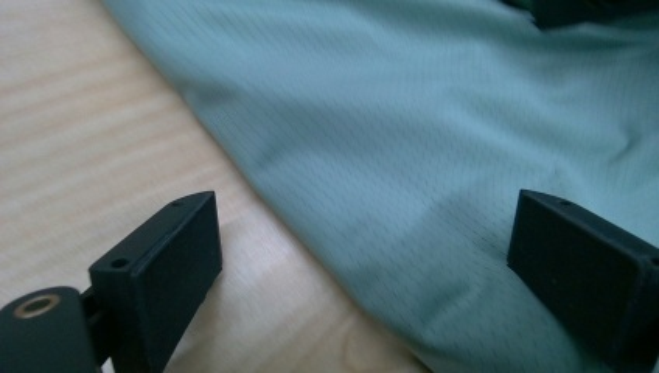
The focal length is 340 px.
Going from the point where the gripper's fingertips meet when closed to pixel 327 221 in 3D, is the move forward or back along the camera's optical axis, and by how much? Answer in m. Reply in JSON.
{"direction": "back", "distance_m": 0.019}

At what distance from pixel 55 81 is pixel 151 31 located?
0.04m

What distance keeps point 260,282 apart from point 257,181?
0.03 m

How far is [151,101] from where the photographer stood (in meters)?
0.12

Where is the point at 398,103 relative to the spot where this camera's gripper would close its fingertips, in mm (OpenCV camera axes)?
(14, -36, 4)

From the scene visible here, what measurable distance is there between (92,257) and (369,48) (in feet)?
0.39

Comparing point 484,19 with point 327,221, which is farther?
point 484,19

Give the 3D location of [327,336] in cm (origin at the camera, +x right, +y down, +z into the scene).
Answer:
(-0.1, 4.5, 10.1)

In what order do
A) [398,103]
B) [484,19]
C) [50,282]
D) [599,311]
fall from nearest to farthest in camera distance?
[599,311] < [50,282] < [398,103] < [484,19]

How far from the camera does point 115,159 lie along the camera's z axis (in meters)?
0.11

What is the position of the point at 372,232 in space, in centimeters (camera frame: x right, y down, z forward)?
(1.2, 1.3, 9.5)

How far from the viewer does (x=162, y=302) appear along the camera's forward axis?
0.206ft

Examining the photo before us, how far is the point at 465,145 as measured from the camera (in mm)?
115

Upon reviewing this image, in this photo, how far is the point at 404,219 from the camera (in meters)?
0.10

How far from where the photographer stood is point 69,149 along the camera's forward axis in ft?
0.35

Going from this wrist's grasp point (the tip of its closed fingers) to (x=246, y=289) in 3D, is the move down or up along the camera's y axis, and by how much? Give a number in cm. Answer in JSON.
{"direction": "down", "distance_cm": 2.4}

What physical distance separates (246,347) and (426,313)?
51 millimetres

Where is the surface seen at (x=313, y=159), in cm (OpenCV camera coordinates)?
(-0.5, -0.8, 10.3)

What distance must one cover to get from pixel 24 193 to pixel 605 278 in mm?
149

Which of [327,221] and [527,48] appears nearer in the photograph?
[327,221]

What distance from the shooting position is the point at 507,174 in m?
0.11

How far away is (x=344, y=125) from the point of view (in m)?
0.11

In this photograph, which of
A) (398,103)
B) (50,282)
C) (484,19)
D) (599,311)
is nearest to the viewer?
(599,311)

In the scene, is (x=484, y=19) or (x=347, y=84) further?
(x=484, y=19)

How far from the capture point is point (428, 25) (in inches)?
5.80

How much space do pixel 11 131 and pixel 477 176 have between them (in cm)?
14.8

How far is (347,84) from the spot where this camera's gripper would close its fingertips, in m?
0.04
